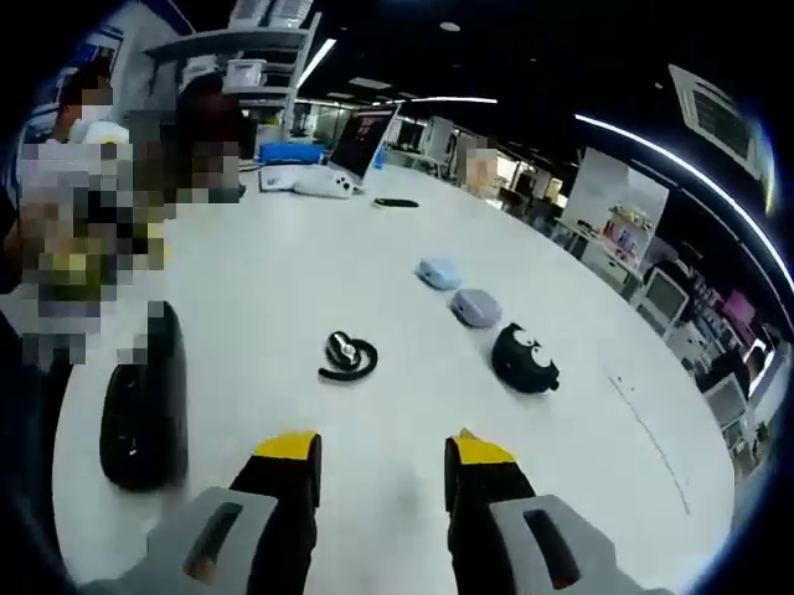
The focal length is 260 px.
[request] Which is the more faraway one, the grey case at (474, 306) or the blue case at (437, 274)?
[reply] the blue case
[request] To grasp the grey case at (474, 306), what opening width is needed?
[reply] 5.5 centimeters
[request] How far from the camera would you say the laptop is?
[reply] 58.1 centimeters
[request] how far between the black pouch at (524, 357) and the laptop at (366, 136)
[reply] 65.8 centimeters
